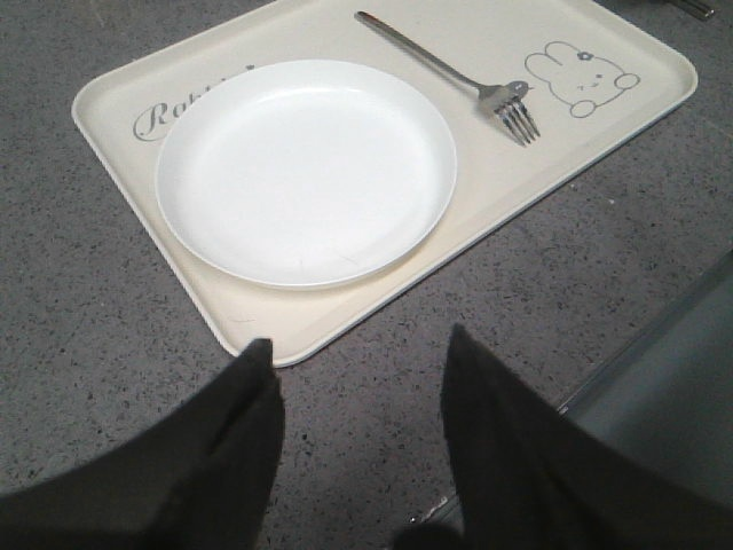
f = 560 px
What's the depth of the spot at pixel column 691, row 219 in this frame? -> 342 millimeters or so.
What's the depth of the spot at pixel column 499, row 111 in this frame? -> 375 millimeters or so.
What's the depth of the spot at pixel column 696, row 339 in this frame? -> 299 millimeters or so.
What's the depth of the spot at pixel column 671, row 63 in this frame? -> 411 millimeters or so.
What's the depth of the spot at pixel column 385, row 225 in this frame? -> 339 millimeters or so.
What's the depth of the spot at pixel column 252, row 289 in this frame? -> 318 millimeters or so.
